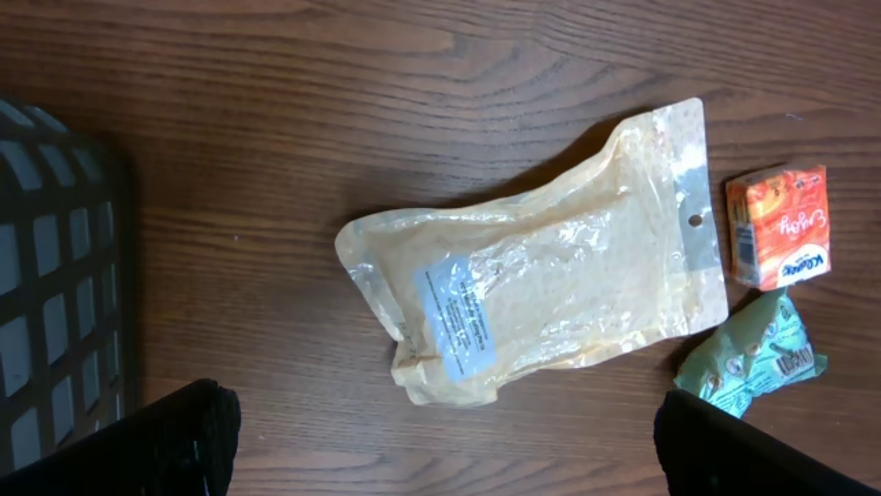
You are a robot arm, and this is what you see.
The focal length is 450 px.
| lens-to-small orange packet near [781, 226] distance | 283mm |
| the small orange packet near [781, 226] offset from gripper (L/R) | Right: 217mm |
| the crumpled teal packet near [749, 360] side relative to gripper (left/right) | Right |
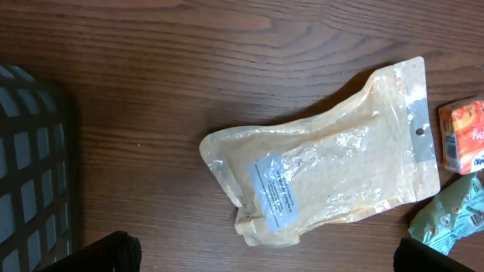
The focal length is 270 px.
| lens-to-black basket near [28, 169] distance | 179mm |
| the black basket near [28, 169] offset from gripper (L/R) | Left: 156mm |
